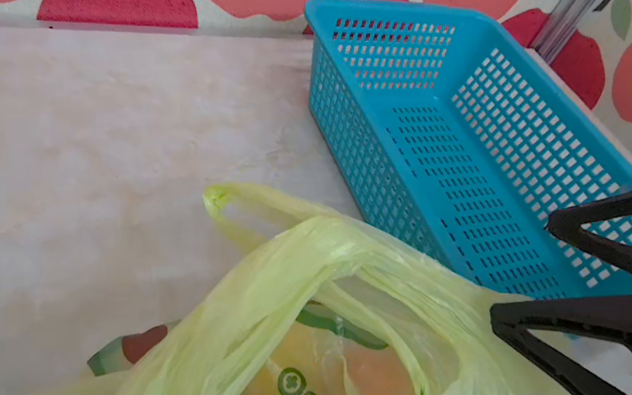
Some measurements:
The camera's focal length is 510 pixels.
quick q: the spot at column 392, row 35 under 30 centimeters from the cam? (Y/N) N.
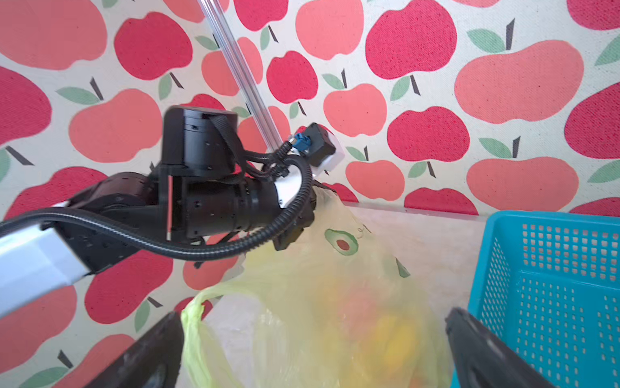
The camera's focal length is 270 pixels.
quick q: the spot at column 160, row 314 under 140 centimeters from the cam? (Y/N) Y.
